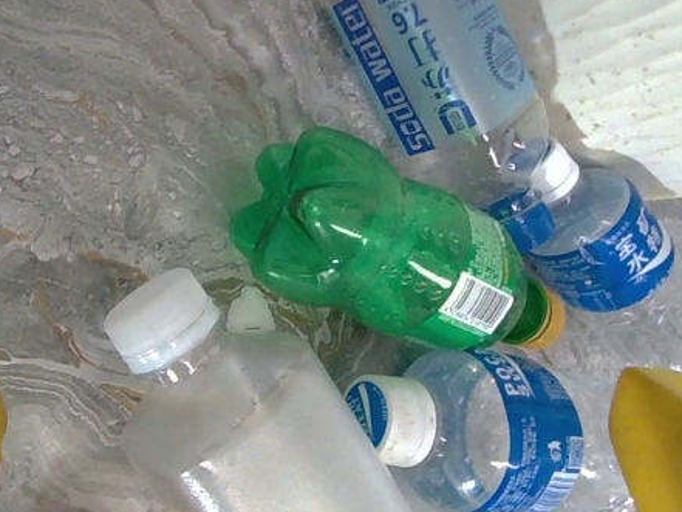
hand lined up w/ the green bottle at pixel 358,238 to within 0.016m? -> No.
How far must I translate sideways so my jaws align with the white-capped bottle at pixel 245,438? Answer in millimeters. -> Roughly 15mm left for the white-capped bottle at pixel 245,438.
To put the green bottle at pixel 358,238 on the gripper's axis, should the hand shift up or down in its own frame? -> To aim directly at the green bottle at pixel 358,238, the end effector must shift, in its own frame, down.
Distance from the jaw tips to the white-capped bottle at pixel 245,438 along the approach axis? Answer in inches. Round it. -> 2in.
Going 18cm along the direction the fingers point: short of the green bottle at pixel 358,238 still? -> No.
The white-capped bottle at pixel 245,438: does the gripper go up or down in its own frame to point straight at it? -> To aim directly at the white-capped bottle at pixel 245,438, the end effector must shift, in its own frame, down.
